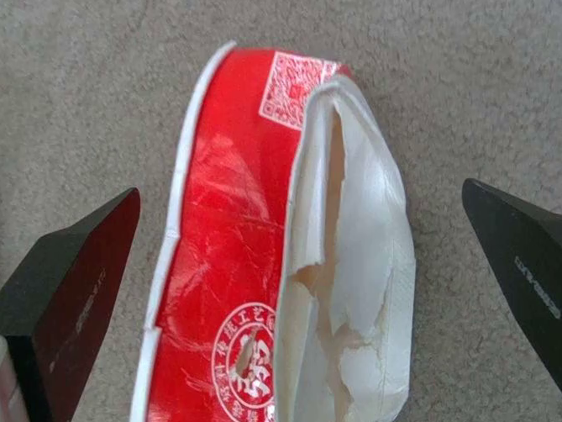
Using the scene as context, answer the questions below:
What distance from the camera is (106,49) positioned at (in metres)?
0.244

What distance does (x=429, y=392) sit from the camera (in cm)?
17.2

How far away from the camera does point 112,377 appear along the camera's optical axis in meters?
0.198

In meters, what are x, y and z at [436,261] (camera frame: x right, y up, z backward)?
(0.068, -0.017, -0.181)

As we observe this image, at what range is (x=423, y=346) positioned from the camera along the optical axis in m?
0.176

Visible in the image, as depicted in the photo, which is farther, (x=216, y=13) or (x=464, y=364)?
(x=216, y=13)

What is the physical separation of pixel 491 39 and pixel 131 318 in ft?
0.667

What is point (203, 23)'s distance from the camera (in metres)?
0.234

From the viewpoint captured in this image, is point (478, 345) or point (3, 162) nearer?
point (478, 345)

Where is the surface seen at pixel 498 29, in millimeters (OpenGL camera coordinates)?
(105, 66, -198)

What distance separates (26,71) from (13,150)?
41mm

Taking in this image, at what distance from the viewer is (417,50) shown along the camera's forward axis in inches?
8.04

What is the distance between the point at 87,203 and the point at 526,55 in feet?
0.753

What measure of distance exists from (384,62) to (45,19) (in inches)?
8.49

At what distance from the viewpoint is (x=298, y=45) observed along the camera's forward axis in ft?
0.721

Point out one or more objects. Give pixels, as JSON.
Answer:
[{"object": "red-and-white packet", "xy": [275, 260]}]

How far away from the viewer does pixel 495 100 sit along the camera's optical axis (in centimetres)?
19.1
